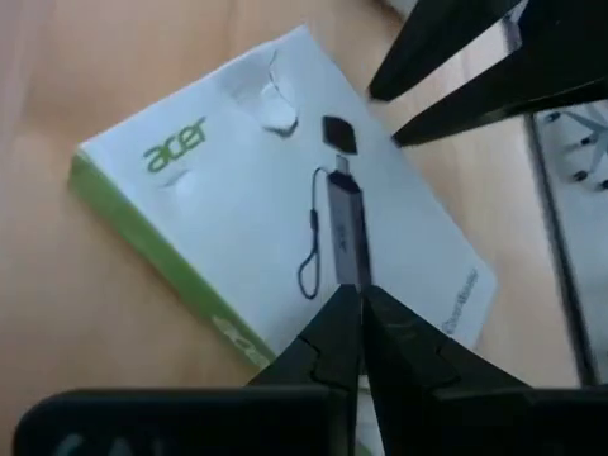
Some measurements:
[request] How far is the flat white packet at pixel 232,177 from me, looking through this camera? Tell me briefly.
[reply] It's about 106 millimetres away.
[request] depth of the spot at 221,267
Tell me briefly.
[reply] It's about 98 millimetres away.
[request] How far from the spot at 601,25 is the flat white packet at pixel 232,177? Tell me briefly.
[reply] About 100 millimetres apart.
